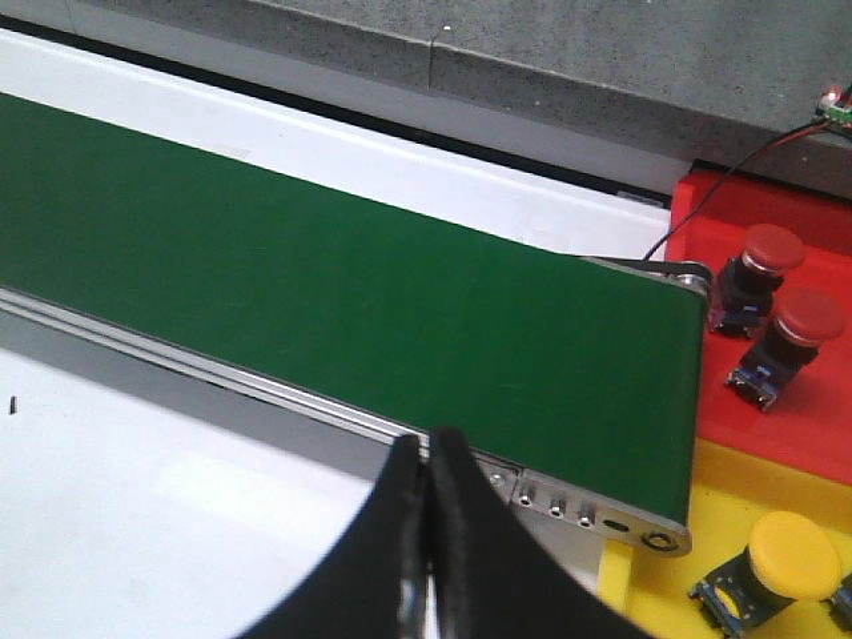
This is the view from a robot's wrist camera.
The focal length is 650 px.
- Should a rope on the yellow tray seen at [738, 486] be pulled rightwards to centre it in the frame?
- no
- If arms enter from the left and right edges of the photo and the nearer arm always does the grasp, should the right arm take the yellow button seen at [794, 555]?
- yes
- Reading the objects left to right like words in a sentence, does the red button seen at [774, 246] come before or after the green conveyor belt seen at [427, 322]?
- after
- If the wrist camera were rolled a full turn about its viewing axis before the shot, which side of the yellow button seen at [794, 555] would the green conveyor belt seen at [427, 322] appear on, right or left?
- left
